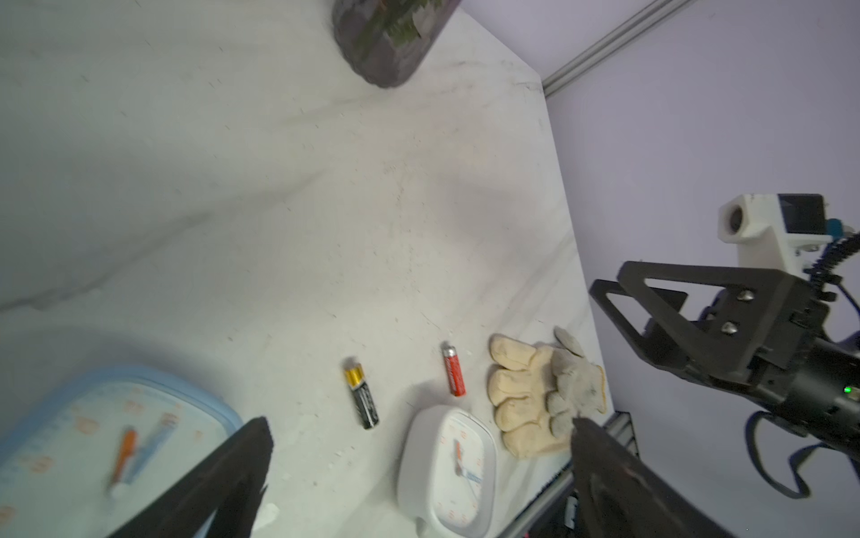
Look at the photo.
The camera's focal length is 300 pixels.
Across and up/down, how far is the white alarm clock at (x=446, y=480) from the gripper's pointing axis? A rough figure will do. 19 mm right, 178 mm down
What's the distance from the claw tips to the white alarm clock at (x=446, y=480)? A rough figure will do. 200 mm
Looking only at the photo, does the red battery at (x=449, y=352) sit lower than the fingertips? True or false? false
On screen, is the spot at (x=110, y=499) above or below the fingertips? below
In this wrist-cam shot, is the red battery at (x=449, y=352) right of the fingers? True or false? true
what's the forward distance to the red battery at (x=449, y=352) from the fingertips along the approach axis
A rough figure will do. 189 mm
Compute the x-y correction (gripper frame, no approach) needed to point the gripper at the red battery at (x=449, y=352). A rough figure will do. 28 mm right, 138 mm down
